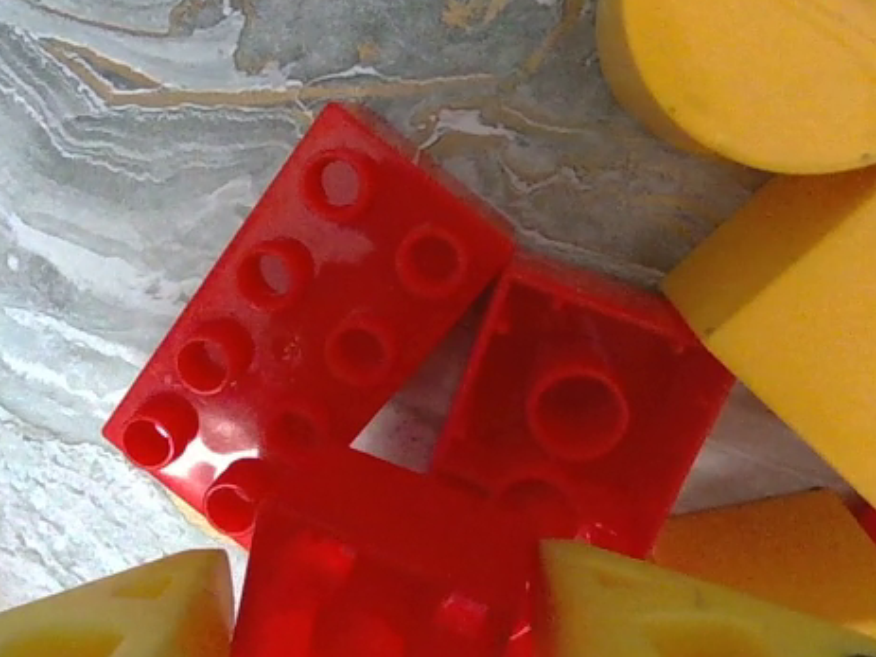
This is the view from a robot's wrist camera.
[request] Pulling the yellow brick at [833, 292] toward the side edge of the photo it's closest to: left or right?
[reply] right
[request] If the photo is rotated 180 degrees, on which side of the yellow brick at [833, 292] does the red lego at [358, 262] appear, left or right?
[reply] right
